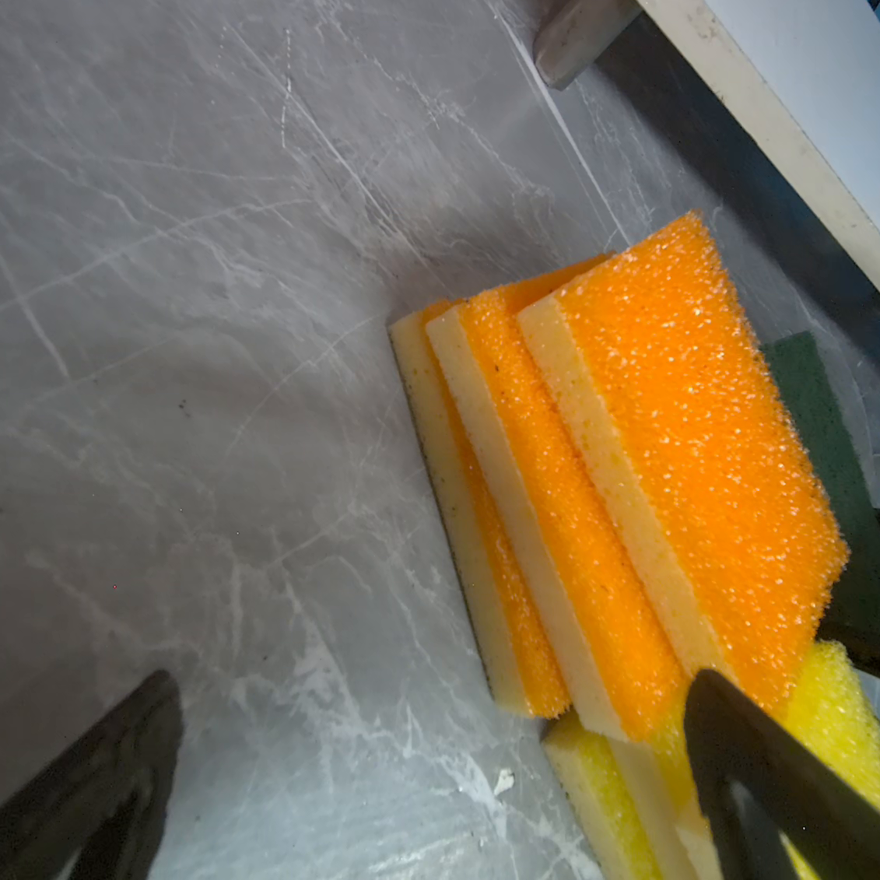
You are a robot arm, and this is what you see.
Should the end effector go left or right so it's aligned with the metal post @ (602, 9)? right
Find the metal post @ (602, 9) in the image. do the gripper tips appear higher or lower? Lower
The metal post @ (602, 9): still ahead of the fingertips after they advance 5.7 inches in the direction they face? Yes
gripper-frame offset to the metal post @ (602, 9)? Right by 2.8 inches / up by 5.0 inches / forward by 7.6 inches
